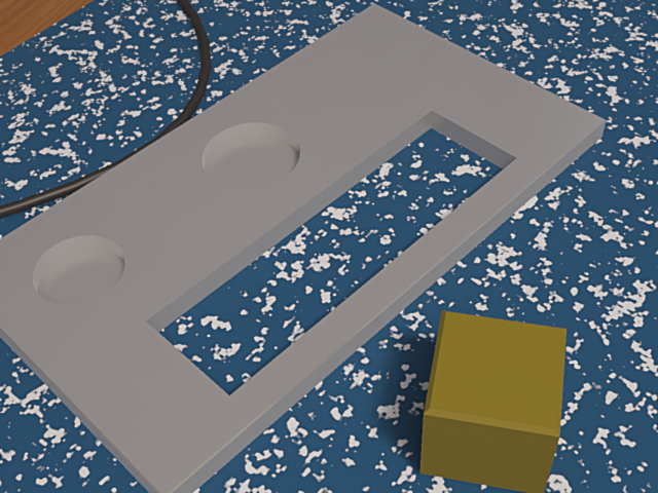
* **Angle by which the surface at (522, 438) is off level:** 90 degrees
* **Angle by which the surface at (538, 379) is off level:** 0 degrees
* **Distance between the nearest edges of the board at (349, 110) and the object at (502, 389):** 23 mm
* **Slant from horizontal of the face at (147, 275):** 0 degrees
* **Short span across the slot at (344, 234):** 38 mm
